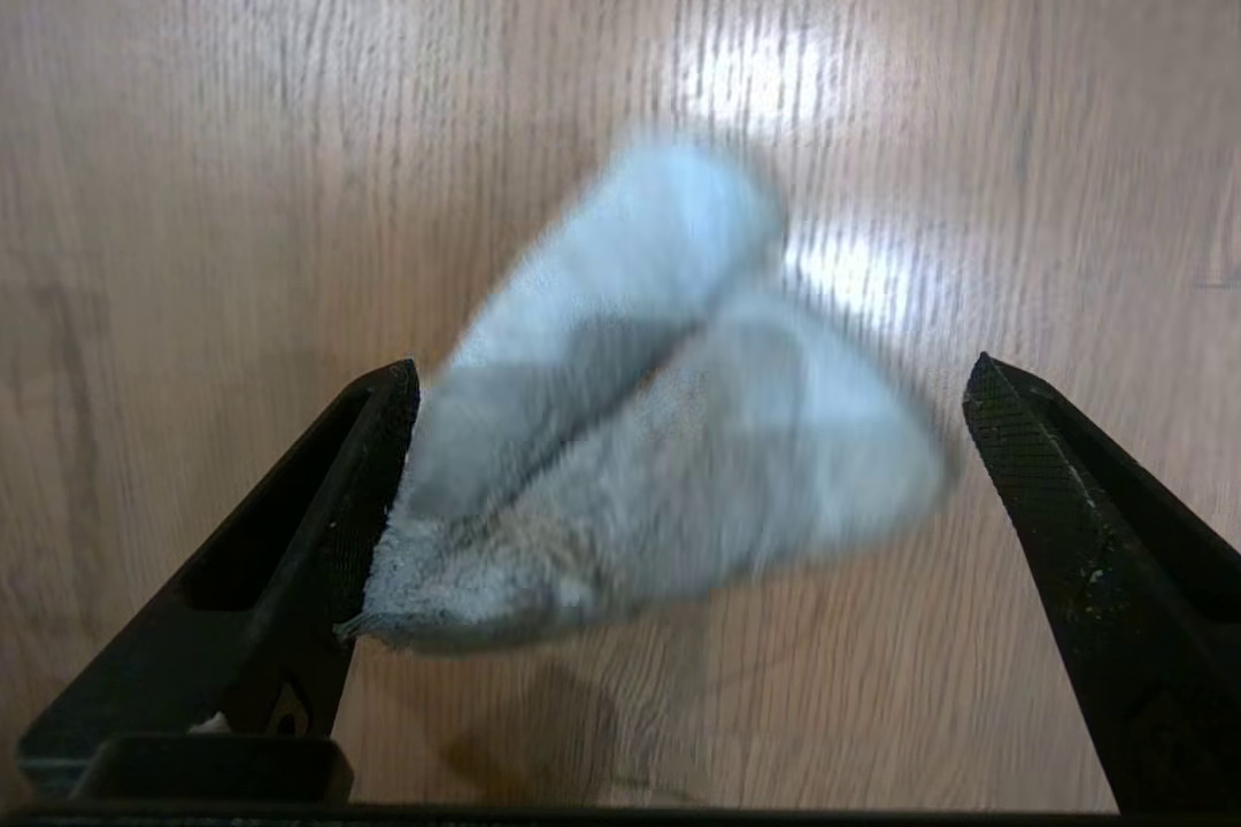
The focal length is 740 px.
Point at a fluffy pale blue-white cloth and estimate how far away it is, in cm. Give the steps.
Pixel: (667, 446)
Edge pixels: (555, 227), (660, 600)
Apparent span = √((660 - 555)² + (600 - 227)²) = 387 px
Real span ≈ 23.7 cm
Distance = focal length × real span / apparent span = 740 × 23.7 / 387 = 45.3 cm
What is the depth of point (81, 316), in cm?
46.6
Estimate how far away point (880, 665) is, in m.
0.466
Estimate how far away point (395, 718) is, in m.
0.500
